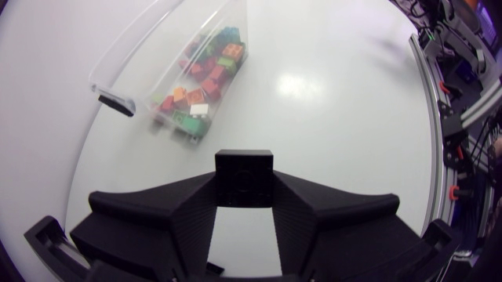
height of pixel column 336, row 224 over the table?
9.3 inches
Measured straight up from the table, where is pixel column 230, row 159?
7.5 inches
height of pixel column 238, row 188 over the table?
7.2 inches
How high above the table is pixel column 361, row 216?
9.3 inches
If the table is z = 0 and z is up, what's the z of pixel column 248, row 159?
7.5 inches
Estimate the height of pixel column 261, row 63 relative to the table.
0.0 inches
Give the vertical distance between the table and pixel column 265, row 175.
7.3 inches
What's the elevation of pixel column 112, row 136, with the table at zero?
0.0 inches
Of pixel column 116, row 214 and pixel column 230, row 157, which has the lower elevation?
Pixel column 230, row 157
